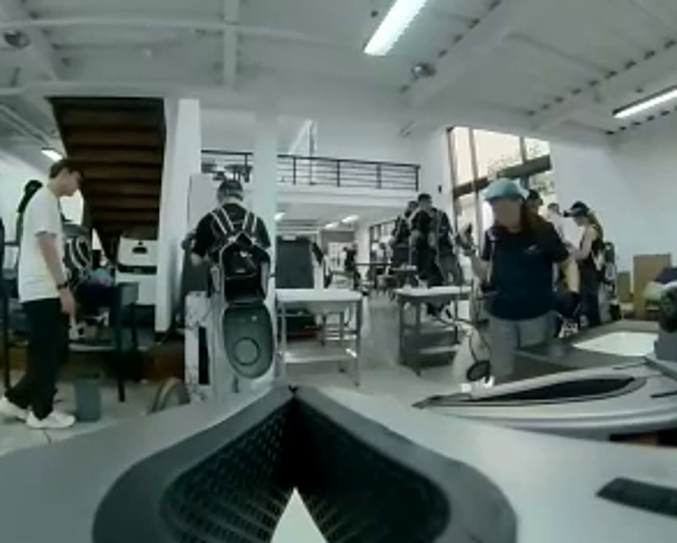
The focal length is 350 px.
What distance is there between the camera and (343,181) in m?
5.015

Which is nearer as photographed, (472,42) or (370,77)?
(472,42)

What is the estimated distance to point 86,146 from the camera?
327.1 centimetres

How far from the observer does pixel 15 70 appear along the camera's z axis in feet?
7.177

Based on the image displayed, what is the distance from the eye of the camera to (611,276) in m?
3.939

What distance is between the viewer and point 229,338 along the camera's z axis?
207.0cm

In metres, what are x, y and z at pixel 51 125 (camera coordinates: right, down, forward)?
(-3.698, -1.772, 3.375)

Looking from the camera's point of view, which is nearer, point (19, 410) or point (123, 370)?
point (19, 410)

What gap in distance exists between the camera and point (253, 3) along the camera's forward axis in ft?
6.495

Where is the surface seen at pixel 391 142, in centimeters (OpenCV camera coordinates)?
(84.8, -197.2, 511.9)

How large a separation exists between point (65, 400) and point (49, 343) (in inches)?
29.62

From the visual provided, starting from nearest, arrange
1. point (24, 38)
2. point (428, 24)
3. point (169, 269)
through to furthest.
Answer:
point (24, 38), point (428, 24), point (169, 269)

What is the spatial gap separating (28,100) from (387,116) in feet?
12.727

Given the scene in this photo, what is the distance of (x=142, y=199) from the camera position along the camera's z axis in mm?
4153

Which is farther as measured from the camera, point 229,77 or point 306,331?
point 306,331

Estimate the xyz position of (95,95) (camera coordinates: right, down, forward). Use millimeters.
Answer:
(-2388, -1674, 2667)

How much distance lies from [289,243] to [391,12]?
7.437 feet

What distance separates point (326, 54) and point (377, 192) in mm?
2522

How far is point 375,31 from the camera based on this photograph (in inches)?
76.74

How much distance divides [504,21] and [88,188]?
16.100 ft

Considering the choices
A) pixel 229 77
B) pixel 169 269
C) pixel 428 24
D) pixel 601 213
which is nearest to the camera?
pixel 428 24

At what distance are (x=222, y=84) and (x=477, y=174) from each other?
4.056 metres

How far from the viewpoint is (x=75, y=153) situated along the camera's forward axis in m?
3.266
